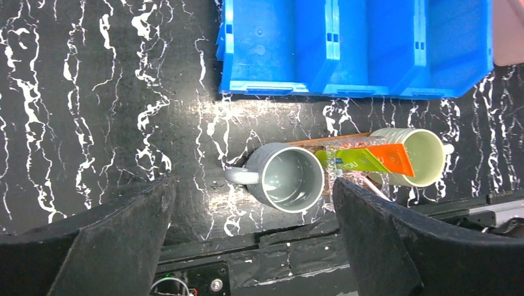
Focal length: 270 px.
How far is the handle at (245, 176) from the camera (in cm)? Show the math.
Physical size ≈ 4.7 cm
Edge pixels: (224, 174), (259, 178)
Size in pixels = √((259 - 224)² + (178 - 174)²) = 35 px
Depth = focal length · physical size / size in pixels = 270 · 4.7 / 35 = 36.3 cm
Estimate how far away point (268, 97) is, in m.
0.468
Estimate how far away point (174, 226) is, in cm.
43.2
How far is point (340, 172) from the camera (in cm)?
38.4
